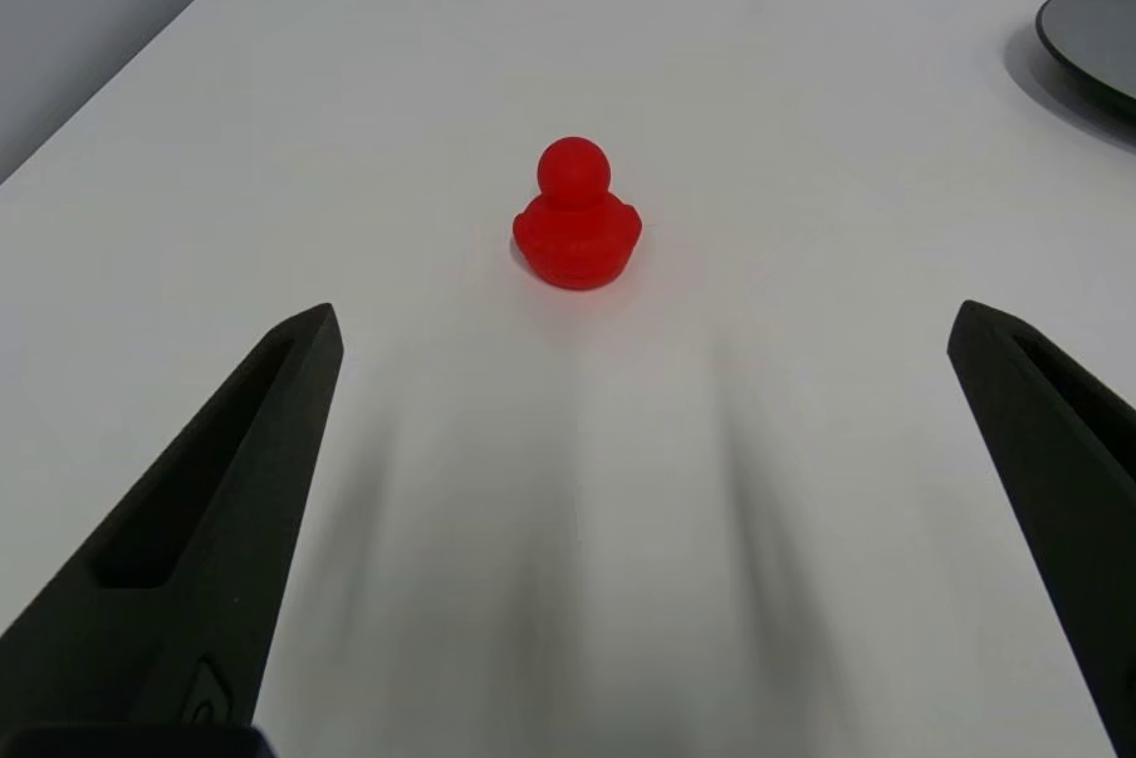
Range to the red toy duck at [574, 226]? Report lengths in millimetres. 279 millimetres
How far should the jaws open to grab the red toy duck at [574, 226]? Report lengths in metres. 0.038 metres
